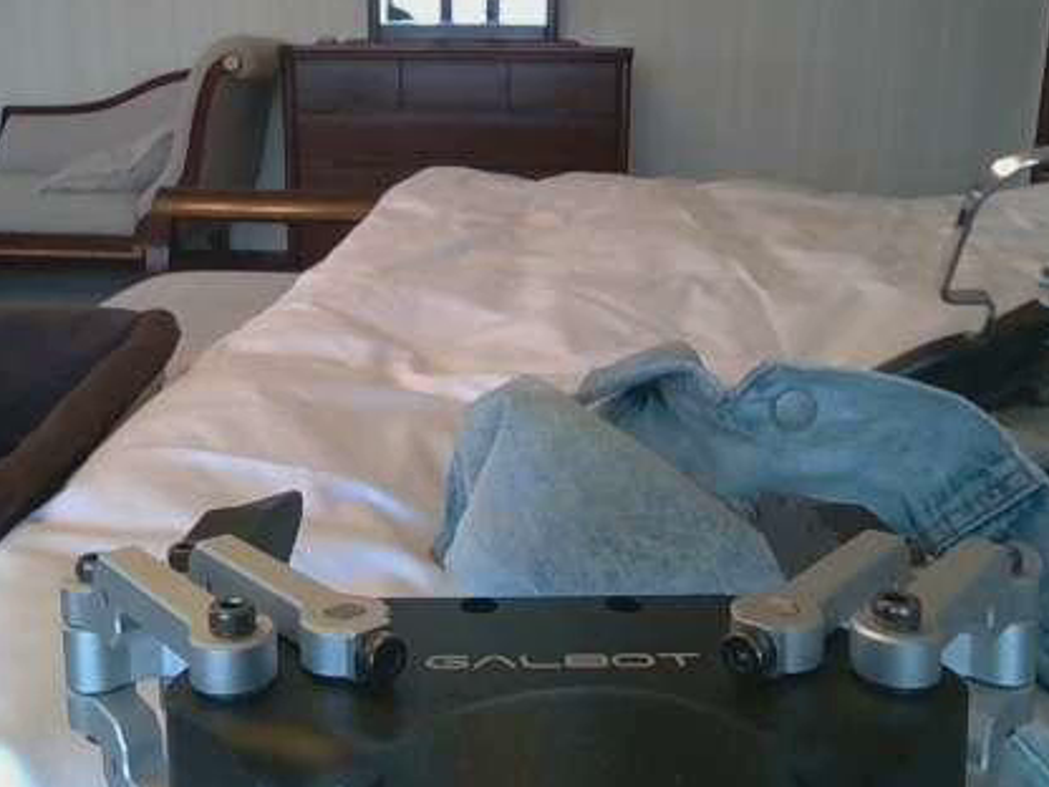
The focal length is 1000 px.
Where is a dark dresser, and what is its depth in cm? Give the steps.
Position in the image: (376, 112)
Edges: (286, 118), (629, 118)
Apparent size = 629 - 286 = 343 px
True size ≈ 112.7 cm
Distance from the camera = focal length × true size / apparent size = 1000 × 112.7 / 343 = 328.6 cm
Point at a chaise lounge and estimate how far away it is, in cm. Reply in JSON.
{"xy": [202, 117], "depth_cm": 305.0}
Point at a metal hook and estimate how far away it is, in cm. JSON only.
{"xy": [946, 293], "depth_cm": 91.8}
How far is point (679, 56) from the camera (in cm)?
366.3
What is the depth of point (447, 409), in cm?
63.0
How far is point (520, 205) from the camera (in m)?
1.492
